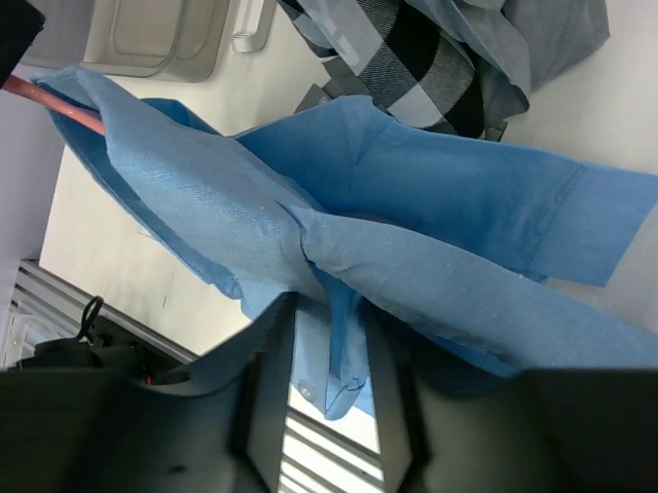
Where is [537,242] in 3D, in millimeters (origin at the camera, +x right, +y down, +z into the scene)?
(157, -6, 308)

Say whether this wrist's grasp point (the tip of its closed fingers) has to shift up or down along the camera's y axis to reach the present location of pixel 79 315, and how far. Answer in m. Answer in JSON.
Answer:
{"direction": "down", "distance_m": 0.076}

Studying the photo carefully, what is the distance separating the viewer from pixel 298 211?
5.37 inches

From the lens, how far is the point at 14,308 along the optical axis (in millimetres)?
659

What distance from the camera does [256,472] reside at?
0.231 feet

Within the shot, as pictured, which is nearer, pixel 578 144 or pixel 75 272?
pixel 578 144

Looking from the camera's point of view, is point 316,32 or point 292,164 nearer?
point 316,32

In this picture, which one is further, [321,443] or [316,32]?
[321,443]

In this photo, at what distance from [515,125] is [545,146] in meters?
0.031

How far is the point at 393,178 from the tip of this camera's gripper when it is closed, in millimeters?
184

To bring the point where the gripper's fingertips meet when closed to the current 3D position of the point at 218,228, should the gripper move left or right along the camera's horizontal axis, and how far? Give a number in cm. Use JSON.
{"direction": "left", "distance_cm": 3.7}

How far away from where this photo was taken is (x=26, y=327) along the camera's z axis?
0.644 meters

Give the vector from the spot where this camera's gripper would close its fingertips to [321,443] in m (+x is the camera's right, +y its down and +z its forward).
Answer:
(-0.010, 0.179, 0.263)

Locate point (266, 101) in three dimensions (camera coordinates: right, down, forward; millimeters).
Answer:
(-76, -171, 457)

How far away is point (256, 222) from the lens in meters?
0.132

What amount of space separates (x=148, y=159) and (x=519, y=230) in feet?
0.880

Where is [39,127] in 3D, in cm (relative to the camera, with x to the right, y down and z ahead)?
(-44.7, -18.7, 60.5)

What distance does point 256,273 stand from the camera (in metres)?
0.144

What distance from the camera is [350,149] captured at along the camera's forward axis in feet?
1.020

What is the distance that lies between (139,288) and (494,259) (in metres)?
0.445

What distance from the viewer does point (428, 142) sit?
0.280m

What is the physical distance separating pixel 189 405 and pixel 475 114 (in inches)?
11.12

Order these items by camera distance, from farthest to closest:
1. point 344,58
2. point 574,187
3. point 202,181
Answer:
point 574,187 → point 344,58 → point 202,181

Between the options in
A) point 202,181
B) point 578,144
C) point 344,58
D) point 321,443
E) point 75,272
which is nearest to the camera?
point 202,181

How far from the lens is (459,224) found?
324mm

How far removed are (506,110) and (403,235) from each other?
21.9 cm

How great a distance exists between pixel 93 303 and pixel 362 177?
45.4cm
